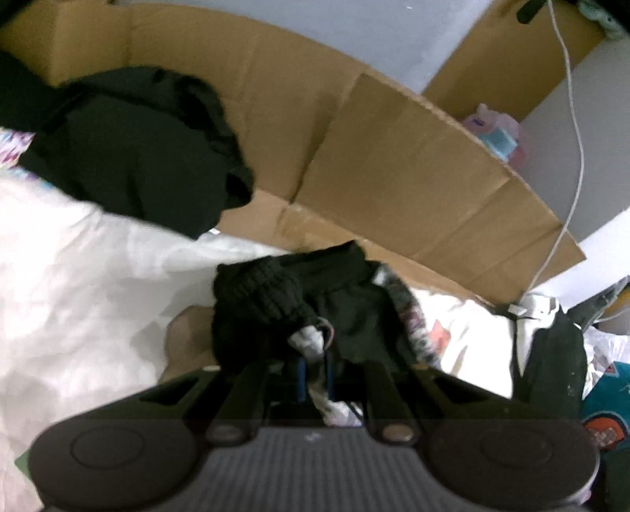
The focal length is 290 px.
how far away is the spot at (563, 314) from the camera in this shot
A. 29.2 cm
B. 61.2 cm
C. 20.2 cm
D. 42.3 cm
D
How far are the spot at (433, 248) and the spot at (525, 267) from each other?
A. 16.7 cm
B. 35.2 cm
A
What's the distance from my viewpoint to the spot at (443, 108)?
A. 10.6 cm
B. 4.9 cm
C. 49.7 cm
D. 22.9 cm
C
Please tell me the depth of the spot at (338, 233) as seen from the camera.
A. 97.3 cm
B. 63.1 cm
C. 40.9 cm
C
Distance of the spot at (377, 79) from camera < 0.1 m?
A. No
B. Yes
A
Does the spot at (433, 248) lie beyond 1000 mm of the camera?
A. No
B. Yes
A
